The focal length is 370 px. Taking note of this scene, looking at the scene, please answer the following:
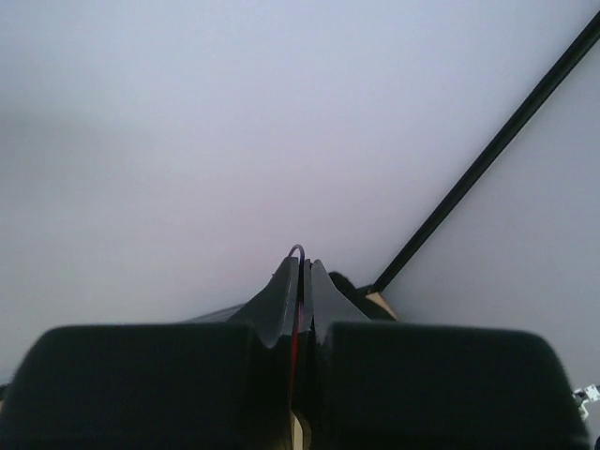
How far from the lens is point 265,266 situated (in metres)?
0.750

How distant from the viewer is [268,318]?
83mm

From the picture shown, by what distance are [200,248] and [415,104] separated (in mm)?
434

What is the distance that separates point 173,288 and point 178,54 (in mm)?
400

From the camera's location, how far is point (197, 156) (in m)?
0.451

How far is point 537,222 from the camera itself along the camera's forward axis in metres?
0.853

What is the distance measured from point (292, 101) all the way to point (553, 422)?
0.478 m

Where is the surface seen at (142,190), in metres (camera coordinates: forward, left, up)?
(0.443, 0.190, 0.044)

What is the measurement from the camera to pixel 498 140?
0.884m

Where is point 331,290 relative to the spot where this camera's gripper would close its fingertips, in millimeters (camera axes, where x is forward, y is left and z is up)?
(-46, -15, 0)

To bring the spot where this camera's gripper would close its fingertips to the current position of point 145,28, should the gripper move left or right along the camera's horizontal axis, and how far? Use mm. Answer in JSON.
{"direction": "left", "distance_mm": 129}

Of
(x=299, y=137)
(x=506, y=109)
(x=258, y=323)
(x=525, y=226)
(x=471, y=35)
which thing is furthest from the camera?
(x=525, y=226)

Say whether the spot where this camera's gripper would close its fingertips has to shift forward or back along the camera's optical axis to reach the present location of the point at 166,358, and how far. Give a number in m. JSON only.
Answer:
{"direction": "back", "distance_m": 0.117}

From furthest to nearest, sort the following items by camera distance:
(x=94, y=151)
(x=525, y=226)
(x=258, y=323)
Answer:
(x=525, y=226) > (x=94, y=151) > (x=258, y=323)

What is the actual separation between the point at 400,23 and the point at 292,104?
0.594 feet

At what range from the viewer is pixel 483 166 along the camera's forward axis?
918 millimetres

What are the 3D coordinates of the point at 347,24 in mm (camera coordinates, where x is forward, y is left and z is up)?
(437, -58, 243)

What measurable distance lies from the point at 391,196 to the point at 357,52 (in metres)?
0.403

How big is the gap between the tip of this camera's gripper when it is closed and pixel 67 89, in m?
0.296

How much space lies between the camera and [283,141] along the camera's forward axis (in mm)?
514

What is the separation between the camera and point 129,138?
38.5 cm

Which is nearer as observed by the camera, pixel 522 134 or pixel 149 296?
pixel 149 296

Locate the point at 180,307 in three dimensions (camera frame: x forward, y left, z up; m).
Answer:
(0.686, 0.223, -0.151)

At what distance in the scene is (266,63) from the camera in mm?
412

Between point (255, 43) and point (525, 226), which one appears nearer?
point (255, 43)

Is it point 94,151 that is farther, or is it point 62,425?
point 94,151

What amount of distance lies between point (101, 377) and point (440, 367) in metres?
0.030
